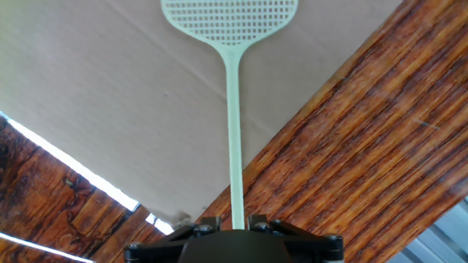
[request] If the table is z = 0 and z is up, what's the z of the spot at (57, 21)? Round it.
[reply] approx. 0 inches
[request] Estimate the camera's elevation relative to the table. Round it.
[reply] approx. 11 inches
